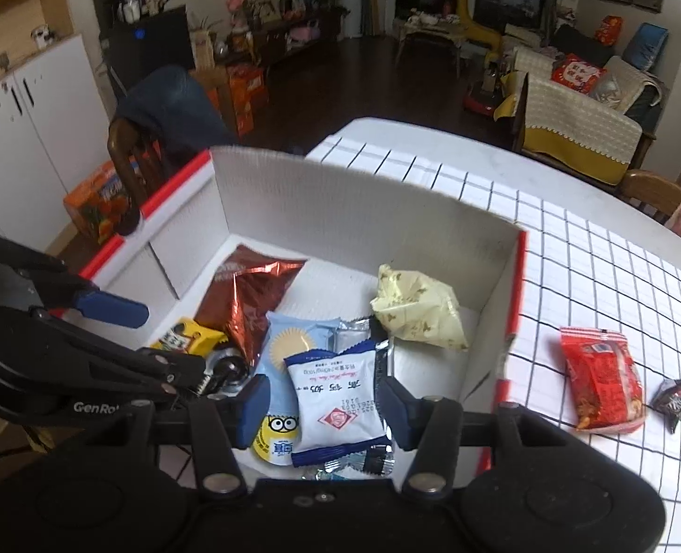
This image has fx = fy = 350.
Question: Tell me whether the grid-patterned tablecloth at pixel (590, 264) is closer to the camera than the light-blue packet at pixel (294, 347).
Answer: no

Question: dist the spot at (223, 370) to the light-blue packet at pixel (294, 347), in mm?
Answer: Approximately 55 mm.

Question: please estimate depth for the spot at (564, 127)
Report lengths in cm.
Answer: Maybe 144.5 cm.

